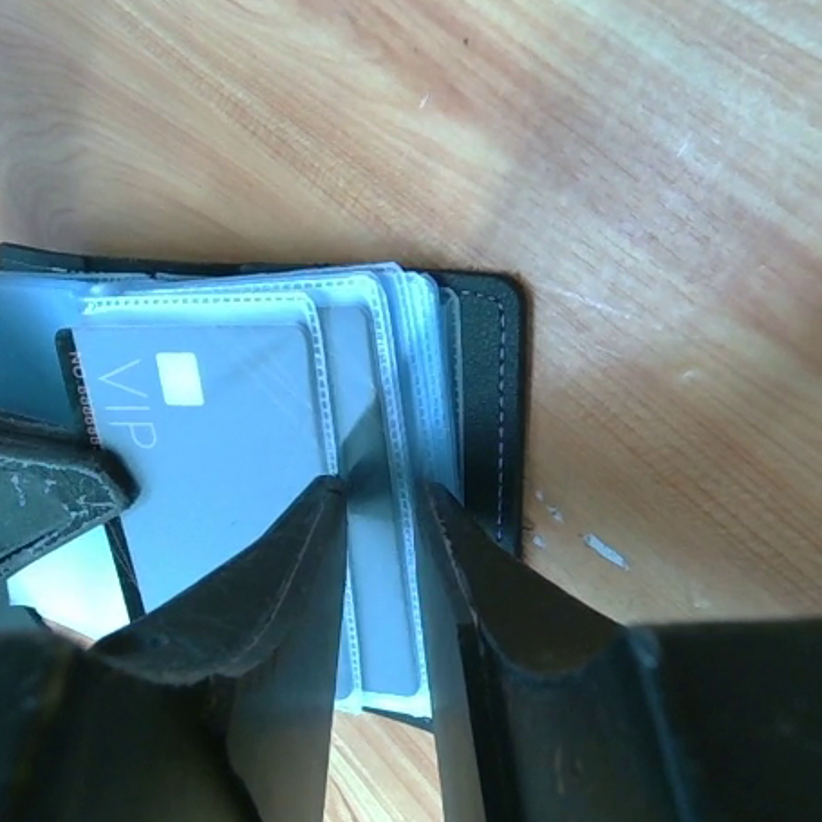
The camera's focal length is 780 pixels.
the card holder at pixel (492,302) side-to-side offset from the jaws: Right: 0.023 meters
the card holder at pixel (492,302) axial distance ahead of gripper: 0.016 meters
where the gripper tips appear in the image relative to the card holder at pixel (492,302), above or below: Below
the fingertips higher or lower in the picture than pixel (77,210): Lower
